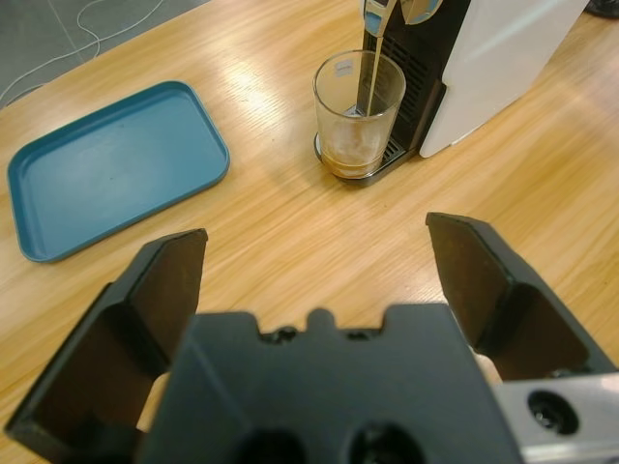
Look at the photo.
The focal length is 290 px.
Question: What is the true 3D distance from the point at (73,314) to the point at (448,80) (cm)? Return JSON.
Answer: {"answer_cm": 39.4}

Question: Find the distance between the point at (495,151) and the camera. Answer in cm. Return JSON.
Answer: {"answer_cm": 32.7}

Question: So is the point at (448,80) further from the camera than 10cm, would you say? Return JSON.
Answer: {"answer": true}

